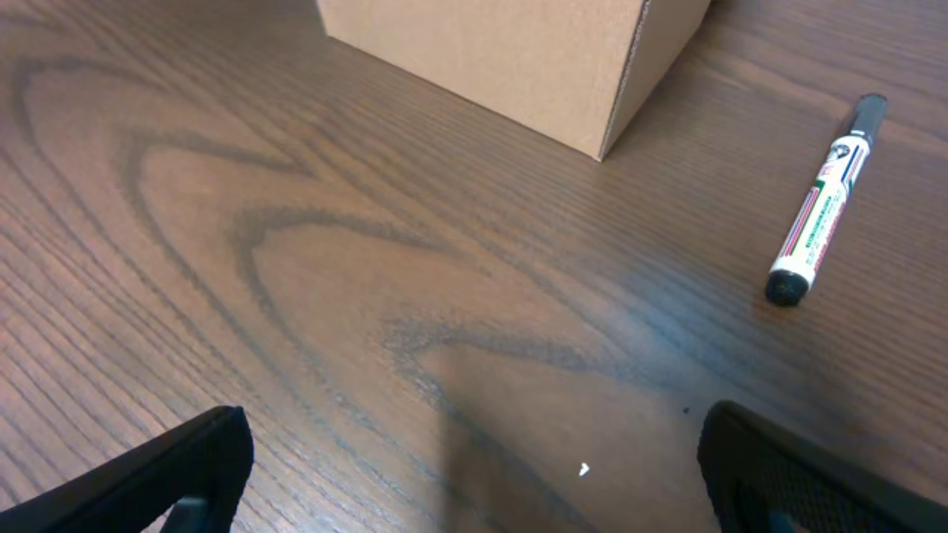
Horizontal alignment with the marker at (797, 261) requires moving which way, left or right?
right

What's the sideways correction so the jaws line up with the box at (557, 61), in mm? Use signs: + is right.
37

How far is the box beyond where the jaws currently end, along the gripper axis, in mm?
155

Report the depth value at the marker. Use mm.
193

To aim at the box, must I shift up or down in what my camera sees?
up

